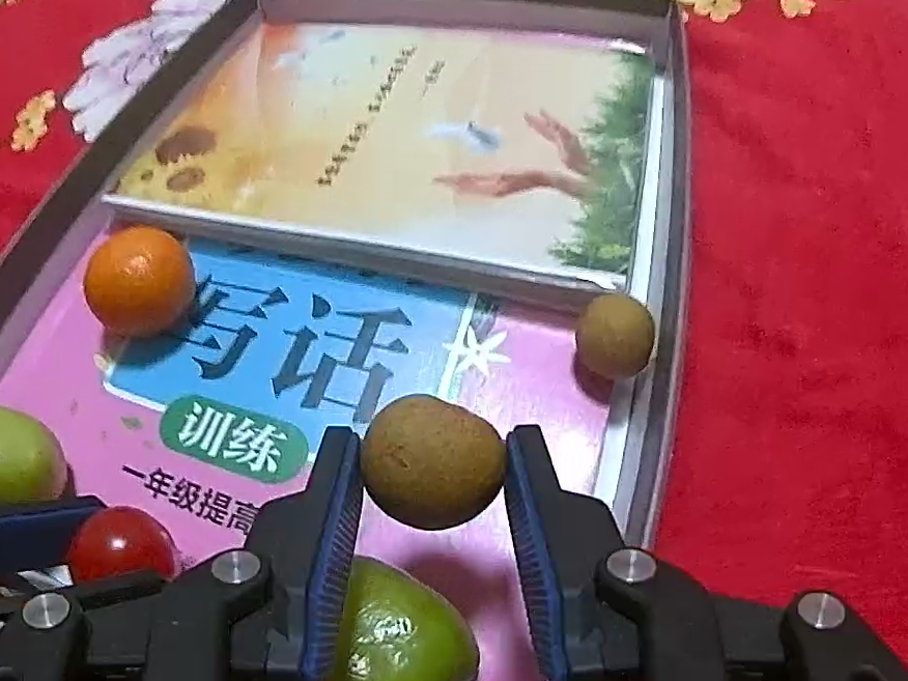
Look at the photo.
the brown fruit at column 434, row 461 width across = 0.026 m
distance from camera to the brown fruit at column 434, row 461 = 0.109 m
